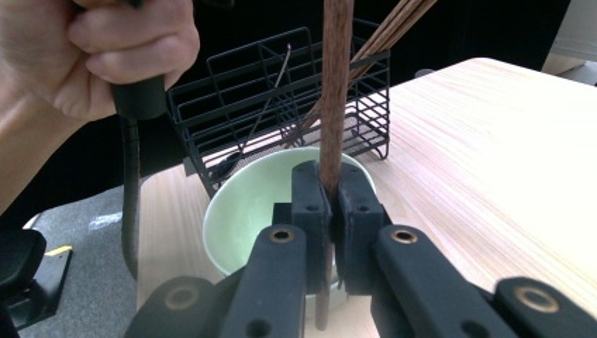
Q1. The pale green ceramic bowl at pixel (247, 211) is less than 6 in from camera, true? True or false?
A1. False

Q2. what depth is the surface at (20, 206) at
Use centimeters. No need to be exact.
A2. It's 120 cm away.

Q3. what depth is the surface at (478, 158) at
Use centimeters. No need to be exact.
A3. It's about 33 cm away.

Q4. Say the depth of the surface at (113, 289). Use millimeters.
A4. About 1088 mm.

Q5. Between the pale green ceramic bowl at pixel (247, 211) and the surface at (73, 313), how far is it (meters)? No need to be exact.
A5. About 1.16 m.

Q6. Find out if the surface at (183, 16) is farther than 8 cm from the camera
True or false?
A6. True

